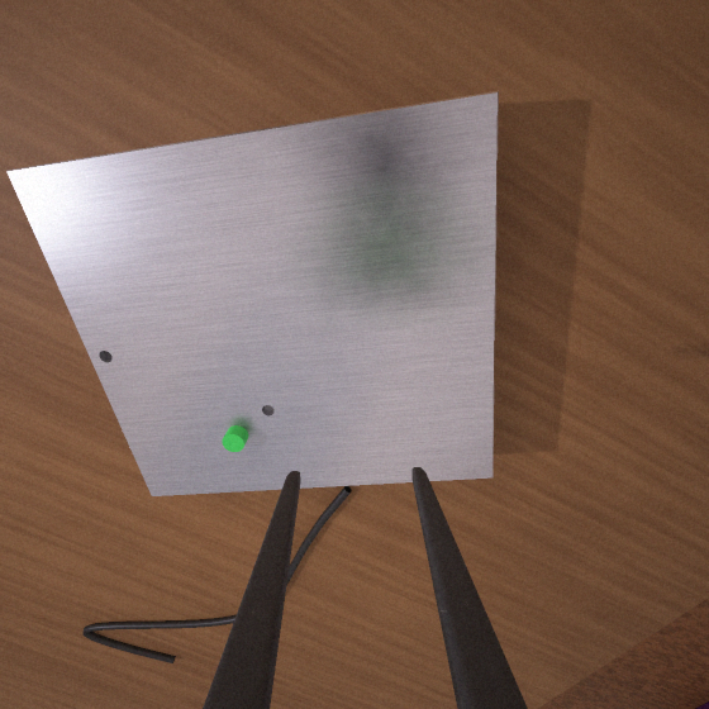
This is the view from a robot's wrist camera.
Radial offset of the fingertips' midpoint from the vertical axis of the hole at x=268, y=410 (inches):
2.1
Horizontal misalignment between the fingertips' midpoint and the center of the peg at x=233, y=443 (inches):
2.9
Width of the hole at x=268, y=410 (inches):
0.2
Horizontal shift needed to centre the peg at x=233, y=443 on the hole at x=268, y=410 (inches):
0.8
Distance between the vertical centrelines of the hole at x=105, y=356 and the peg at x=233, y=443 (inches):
2.6
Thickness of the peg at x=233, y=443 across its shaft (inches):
0.4
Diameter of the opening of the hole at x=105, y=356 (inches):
0.2
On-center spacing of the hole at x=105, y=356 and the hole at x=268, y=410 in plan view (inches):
2.9
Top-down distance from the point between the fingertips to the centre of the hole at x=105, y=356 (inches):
4.4
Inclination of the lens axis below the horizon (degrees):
65
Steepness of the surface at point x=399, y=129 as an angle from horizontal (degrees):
0
